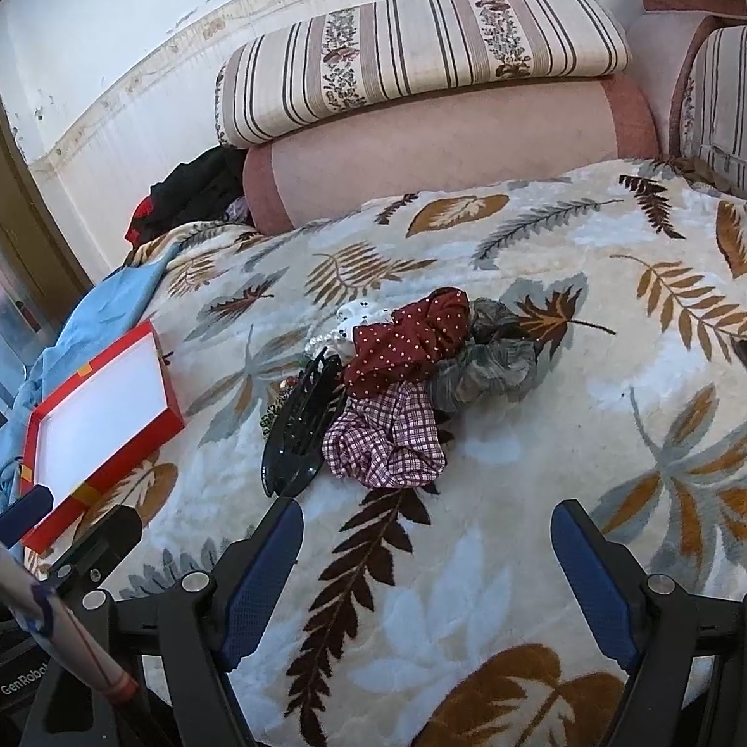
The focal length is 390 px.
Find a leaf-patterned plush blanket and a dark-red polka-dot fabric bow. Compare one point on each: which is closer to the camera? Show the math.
Leaf-patterned plush blanket: at (427, 635), depth ≈ 17.5 cm
Dark-red polka-dot fabric bow: at (427, 332), depth ≈ 21.7 cm
Depths: 17.5 < 21.7
Closer: leaf-patterned plush blanket
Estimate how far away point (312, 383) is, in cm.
26.4
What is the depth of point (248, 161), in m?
0.617
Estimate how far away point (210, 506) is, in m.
0.255
